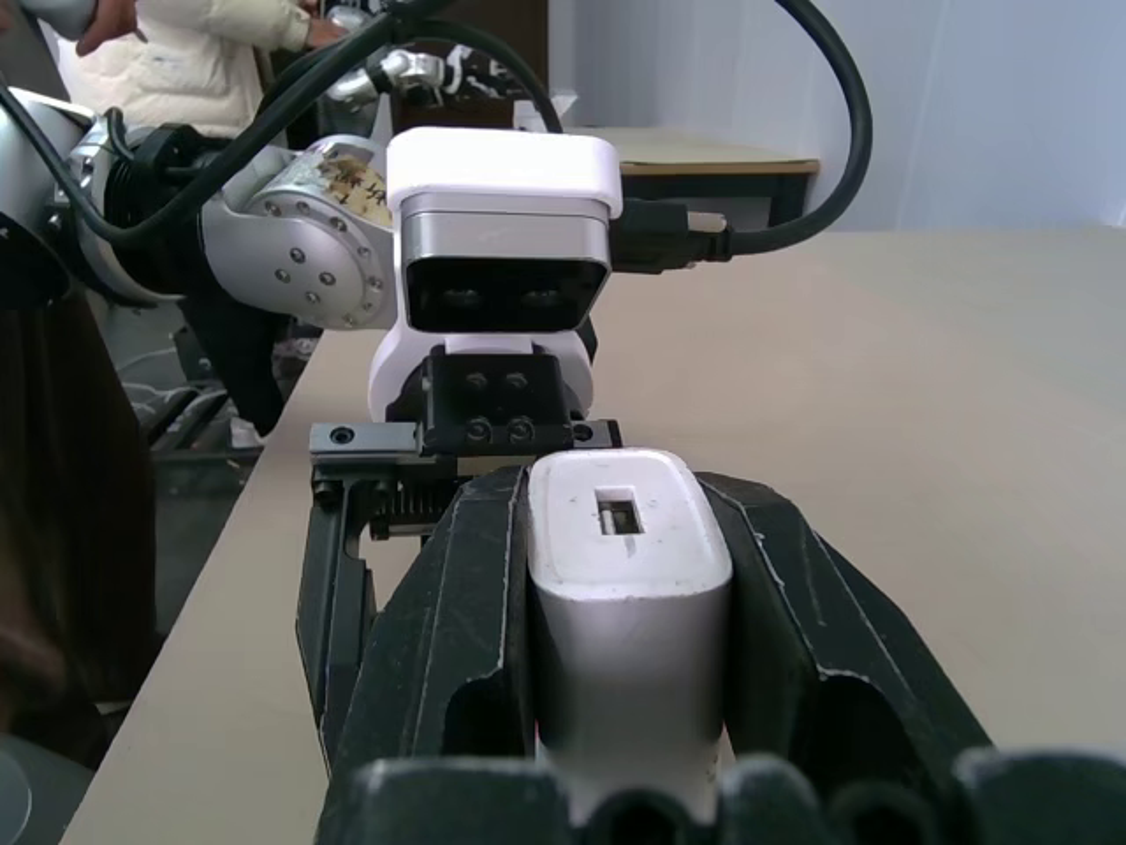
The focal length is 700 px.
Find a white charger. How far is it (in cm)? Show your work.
Position in the image: (628, 606)
Edges: (537, 632), (725, 632)
Apparent span = 725 - 537 = 188 px
True span ≈ 1.9 cm
Depth = focal length × true span / apparent span = 700 × 1.9 / 188 = 7.1 cm
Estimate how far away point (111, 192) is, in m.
0.237
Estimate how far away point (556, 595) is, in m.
0.069
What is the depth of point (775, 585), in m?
0.066
